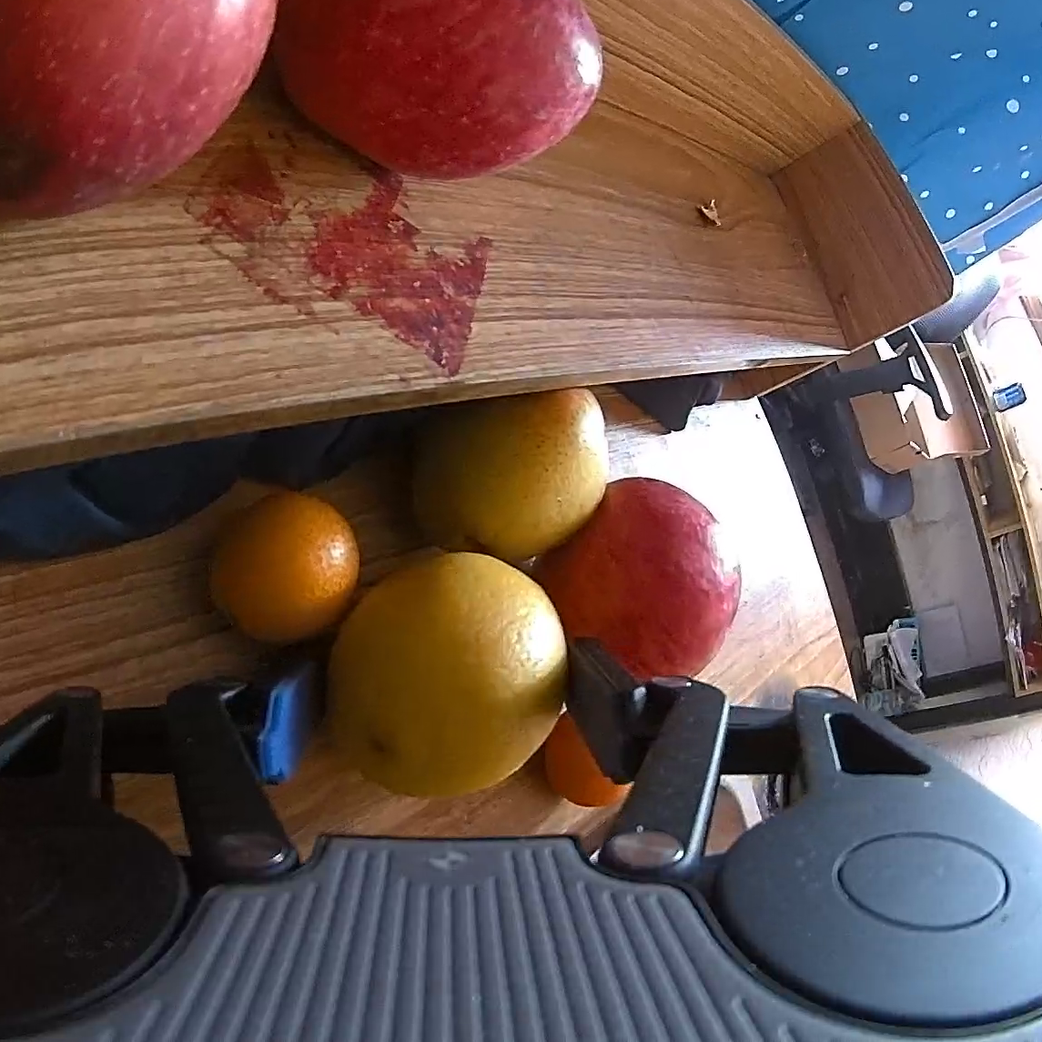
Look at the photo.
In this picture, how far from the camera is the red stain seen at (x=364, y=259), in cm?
12.5
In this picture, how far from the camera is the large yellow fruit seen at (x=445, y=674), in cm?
11.9
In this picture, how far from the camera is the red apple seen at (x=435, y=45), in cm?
9.6
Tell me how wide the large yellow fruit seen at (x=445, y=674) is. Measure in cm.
4.7
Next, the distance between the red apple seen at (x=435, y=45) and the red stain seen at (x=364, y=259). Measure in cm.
4.4
